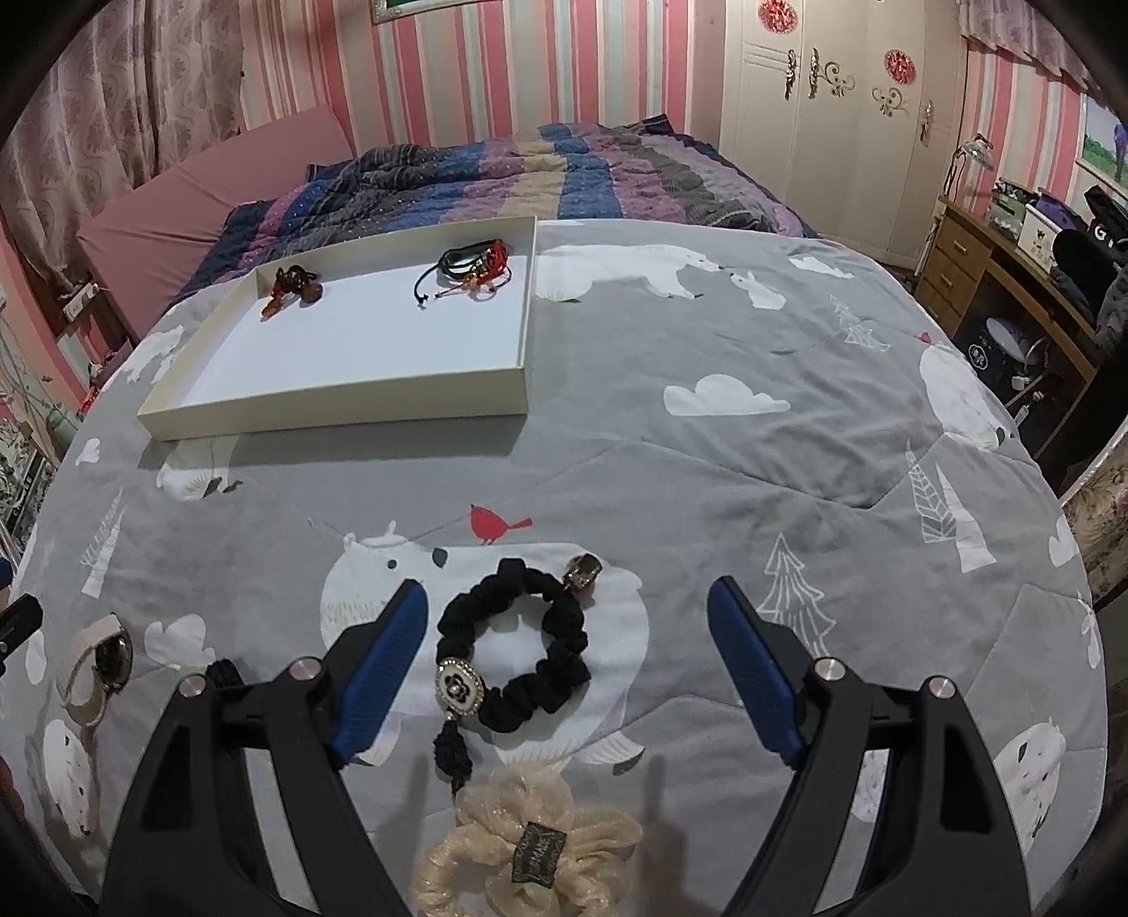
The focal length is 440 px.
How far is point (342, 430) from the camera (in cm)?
24.2
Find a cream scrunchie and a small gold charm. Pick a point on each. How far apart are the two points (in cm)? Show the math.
Cream scrunchie: at (495, 813), depth ≈ 11.2 cm
Small gold charm: at (581, 571), depth ≈ 17.4 cm
Difference across the image ≈ 8.2 cm
Depth difference = 17.4 - 11.2 = 6.2 cm
Total distance = sqrt(difference across the image^2 + depth difference^2) = sqrt(8.2^2 + 6.2^2) = 10.3 cm
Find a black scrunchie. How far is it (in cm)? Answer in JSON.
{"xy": [511, 705], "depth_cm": 13.9}
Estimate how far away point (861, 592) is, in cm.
16.8
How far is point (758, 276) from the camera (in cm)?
34.4
